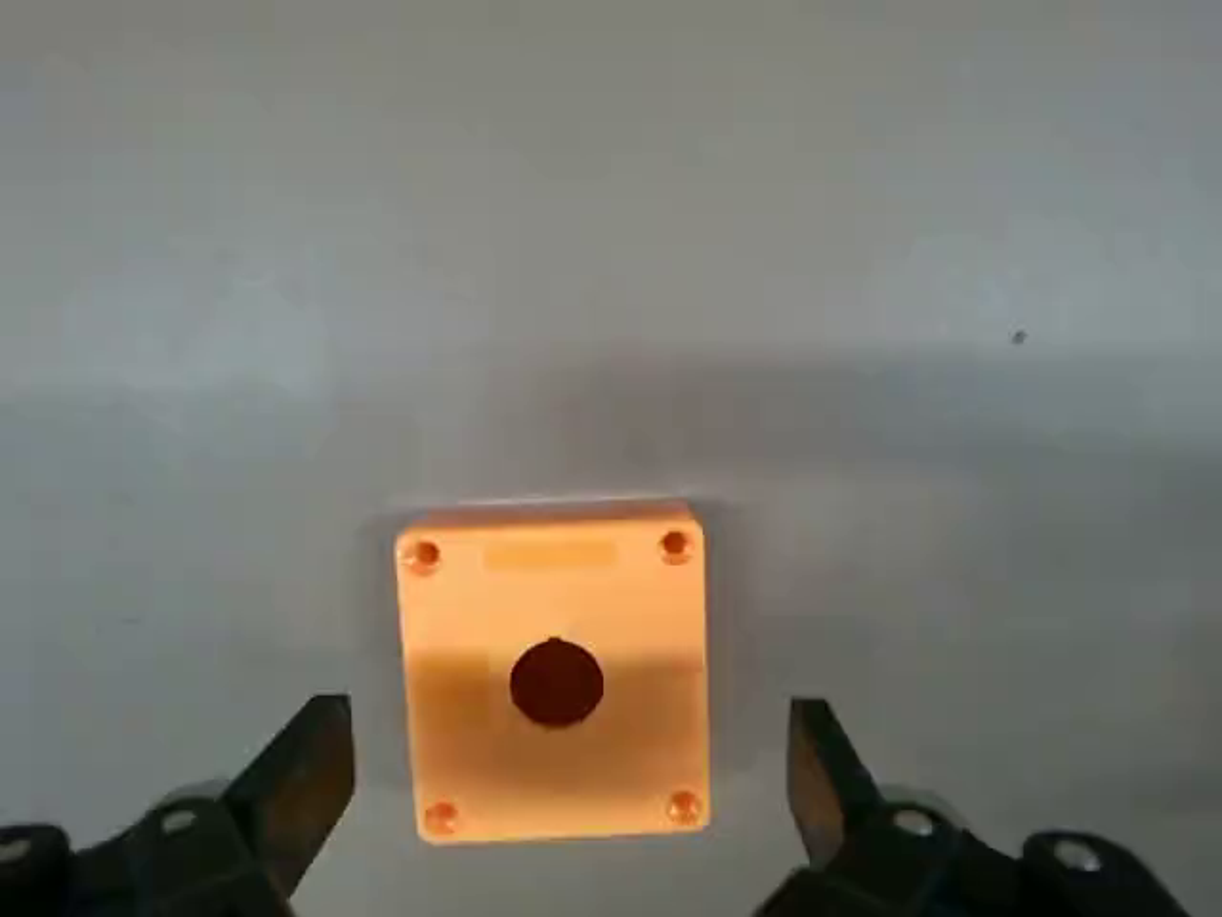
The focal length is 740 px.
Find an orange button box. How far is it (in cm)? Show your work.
Location: (550, 671)
Edges: (548, 514), (564, 836)
Apparent span = sqrt((564 - 548)**2 + (836 - 514)**2) = 322 px
Actual span ~ 7.8 cm
Distance from the camera = focal length * actual span / apparent span = 740 * 7.8 / 322 = 17.9 cm
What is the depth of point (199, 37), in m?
0.181
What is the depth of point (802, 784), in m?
0.126
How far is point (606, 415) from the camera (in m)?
0.194
